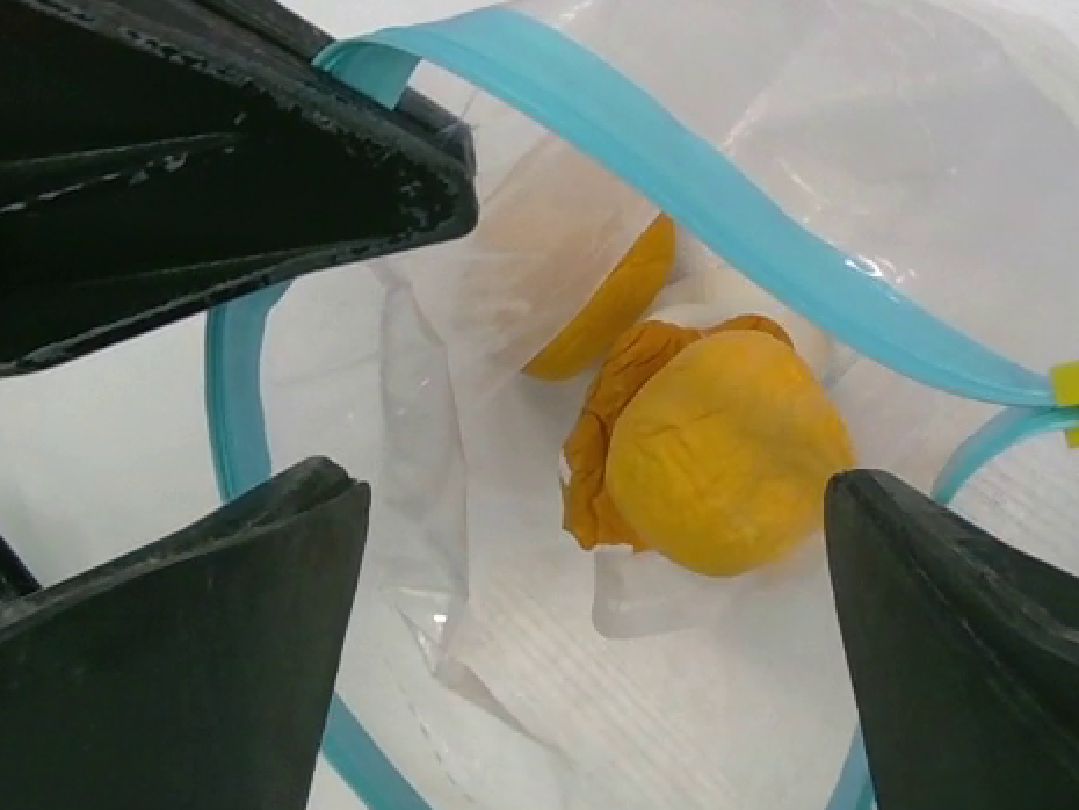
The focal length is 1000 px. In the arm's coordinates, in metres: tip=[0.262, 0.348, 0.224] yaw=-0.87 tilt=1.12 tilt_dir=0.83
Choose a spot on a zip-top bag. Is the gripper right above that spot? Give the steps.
Zip-top bag: at (1001, 154)
Spot straight below the gripper: (724, 530)
Offset right in the image ≈ 0.089 m
Offset up in the image ≈ 0.135 m
Image right, in the arm's axes = (cos(yaw), sin(yaw)) = (cos(-0.87), sin(-0.87)) = (0.645, -0.764)
Image up, in the arm's axes = (-sin(yaw), cos(yaw)) = (0.764, 0.645)
Move = offset right × image right + offset up × image up = 0.089 × (0.645, -0.764) + 0.135 × (0.764, 0.645) = (0.161, 0.019) m
New position = tip + move = (0.262, 0.348) + (0.161, 0.019) = (0.423, 0.367) m
Length of the move = √(0.161² + 0.019²) = 0.162 m
Lined up (within 0.02 m)? 0.162 ≥ 0.02, so no
